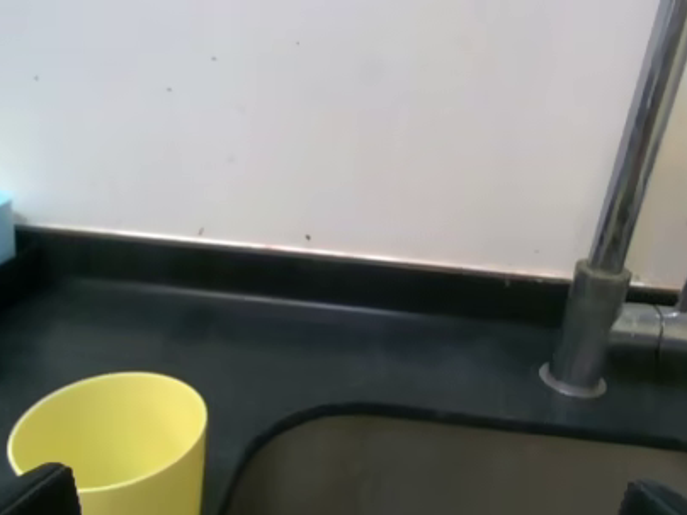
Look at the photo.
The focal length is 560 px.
range to the upright tap at (628,223): 361 millimetres
the upright tap at (628,223) left/right of gripper: right
